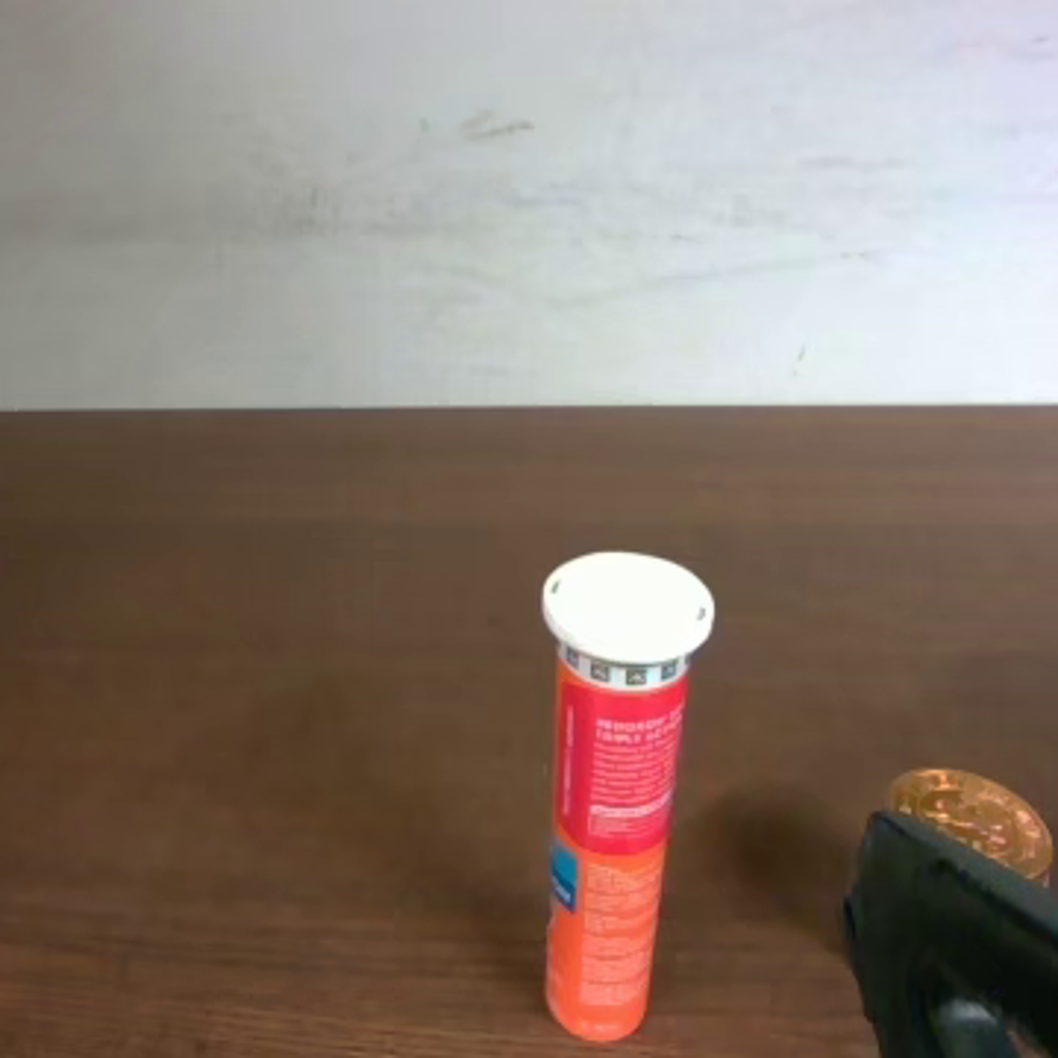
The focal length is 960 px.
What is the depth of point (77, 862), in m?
0.32
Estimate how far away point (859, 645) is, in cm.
39.3
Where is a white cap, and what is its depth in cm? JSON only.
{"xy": [624, 603], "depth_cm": 18.8}
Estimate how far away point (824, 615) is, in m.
0.41
